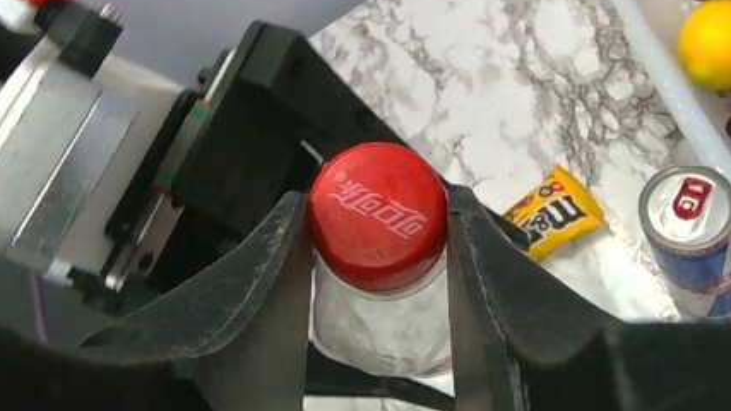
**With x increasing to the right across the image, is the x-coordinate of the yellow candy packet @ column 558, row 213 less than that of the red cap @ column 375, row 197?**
no

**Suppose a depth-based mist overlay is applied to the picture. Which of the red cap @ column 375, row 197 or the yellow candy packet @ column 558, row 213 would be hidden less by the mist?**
the red cap

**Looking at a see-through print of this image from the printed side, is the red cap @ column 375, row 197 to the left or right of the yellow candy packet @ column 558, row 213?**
left

